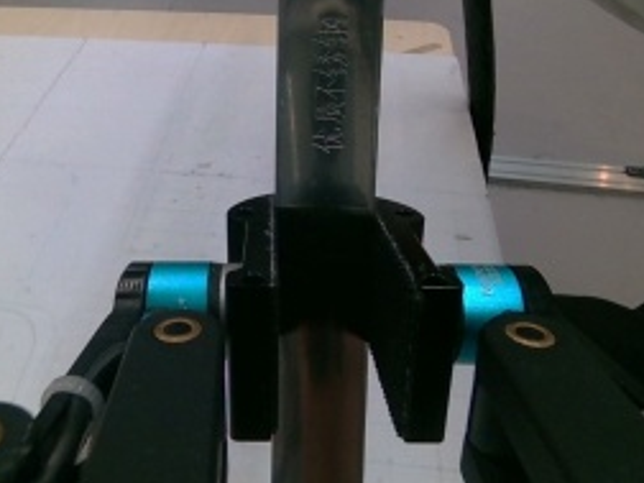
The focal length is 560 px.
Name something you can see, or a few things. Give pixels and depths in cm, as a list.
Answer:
- steel shaft (328, 75): 9.9 cm

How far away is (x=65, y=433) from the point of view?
0.059 meters

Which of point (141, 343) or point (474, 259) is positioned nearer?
point (141, 343)

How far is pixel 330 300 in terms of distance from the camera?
9.9 cm

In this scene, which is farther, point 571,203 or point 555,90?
point 555,90

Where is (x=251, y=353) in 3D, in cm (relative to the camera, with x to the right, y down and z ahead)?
(-1.0, 1.6, 7.7)

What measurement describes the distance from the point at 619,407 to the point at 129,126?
44.6 cm

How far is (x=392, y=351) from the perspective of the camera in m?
0.088

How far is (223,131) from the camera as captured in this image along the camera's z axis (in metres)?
0.447

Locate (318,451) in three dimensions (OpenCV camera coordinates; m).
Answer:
(-0.001, 0.038, 0.104)

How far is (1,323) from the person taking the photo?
31.7 centimetres

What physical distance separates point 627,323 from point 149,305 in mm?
474

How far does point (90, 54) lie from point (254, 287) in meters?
0.532

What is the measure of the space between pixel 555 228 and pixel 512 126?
37.5 cm

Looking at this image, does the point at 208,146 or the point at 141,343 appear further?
the point at 208,146

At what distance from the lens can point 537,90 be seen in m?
1.615

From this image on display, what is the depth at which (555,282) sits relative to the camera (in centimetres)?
114.4

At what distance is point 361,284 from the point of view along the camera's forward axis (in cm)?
10.0
